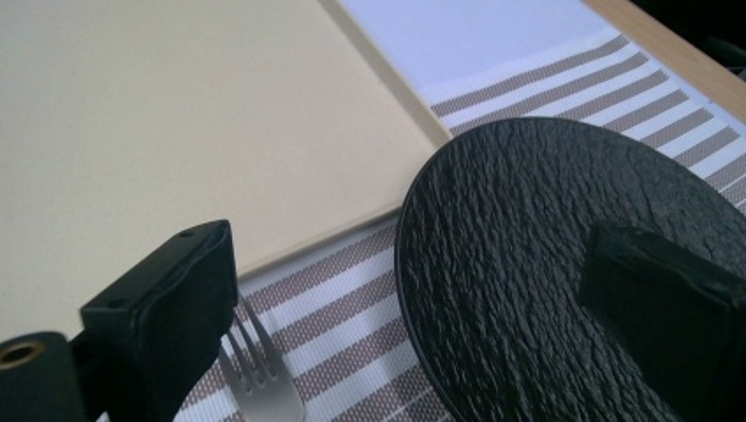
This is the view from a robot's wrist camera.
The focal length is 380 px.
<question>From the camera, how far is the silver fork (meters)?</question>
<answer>0.164</answer>
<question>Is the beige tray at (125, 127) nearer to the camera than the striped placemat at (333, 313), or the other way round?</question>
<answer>striped placemat</answer>
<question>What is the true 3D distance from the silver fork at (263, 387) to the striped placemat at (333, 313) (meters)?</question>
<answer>0.044</answer>
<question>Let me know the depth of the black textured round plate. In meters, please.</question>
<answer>0.208</answer>
